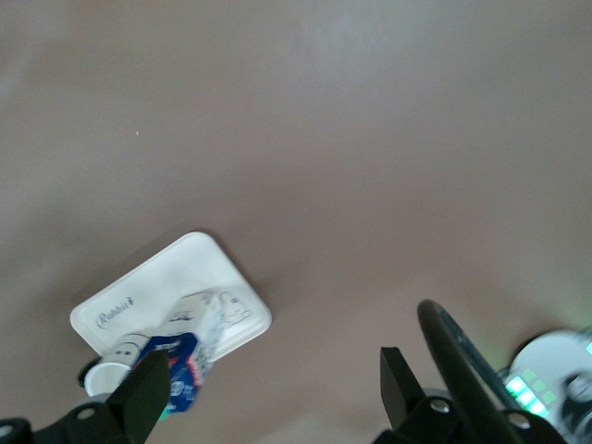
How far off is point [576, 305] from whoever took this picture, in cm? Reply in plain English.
The distance from the camera to point [576, 305] is 63.6 cm.
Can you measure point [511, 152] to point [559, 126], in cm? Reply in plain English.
Taking depth into account, point [511, 152] and point [559, 126] are 7.6 cm apart.
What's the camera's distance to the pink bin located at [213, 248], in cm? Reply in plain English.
This photo doesn't show any pink bin.
